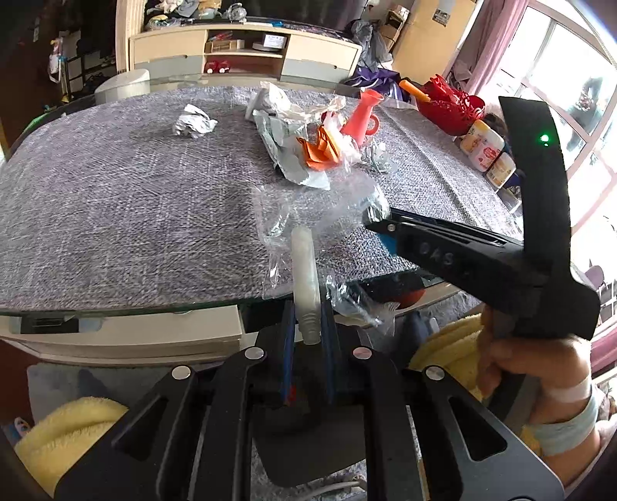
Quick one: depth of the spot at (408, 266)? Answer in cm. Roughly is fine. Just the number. 20
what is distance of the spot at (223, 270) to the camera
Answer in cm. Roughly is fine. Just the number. 15
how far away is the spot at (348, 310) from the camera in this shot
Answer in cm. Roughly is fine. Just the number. 16
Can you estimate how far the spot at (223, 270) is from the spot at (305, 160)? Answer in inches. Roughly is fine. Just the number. 5
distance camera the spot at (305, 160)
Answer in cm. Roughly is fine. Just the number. 22
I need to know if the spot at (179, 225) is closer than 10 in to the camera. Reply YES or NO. YES
